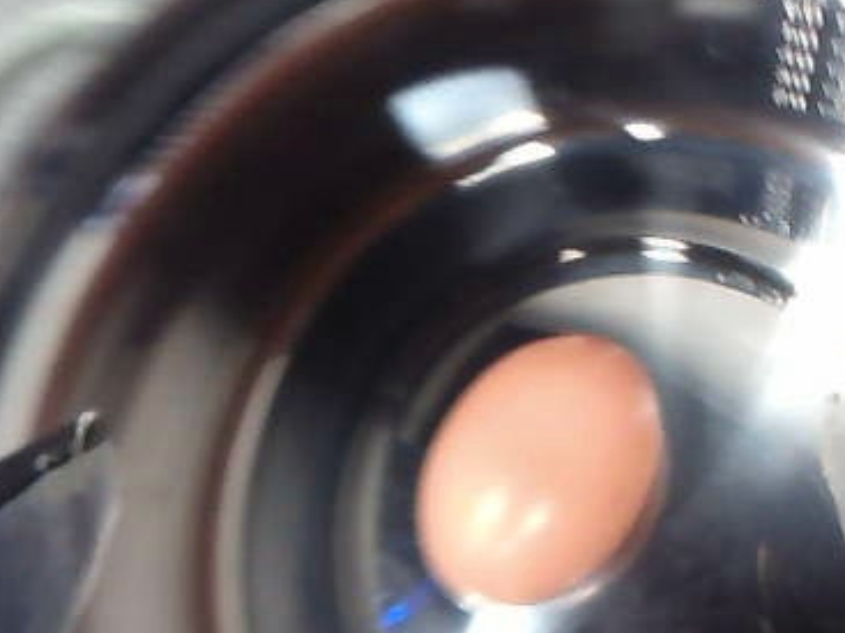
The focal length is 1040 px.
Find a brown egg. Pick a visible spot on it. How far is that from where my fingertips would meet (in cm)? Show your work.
Where the fingertips would meet: at (480, 443), depth ~ 13.4 cm
Brown egg: at (542, 470), depth ~ 19.7 cm
Forward = object depth - fingertip depth = 19.7 - 13.4 = 6.3 cm
Right of the fingertips ~ 1.2 cm
Down from the fingertips ~ 1.7 cm
Straight-line distance = sqrt(forward**2 + right**2 + down**2) = sqrt(6.3**2 + 1.2**2 + 1.7**2) = 6.6 cm
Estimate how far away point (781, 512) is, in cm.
24.4
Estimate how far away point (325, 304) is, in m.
0.228
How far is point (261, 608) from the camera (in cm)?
22.3
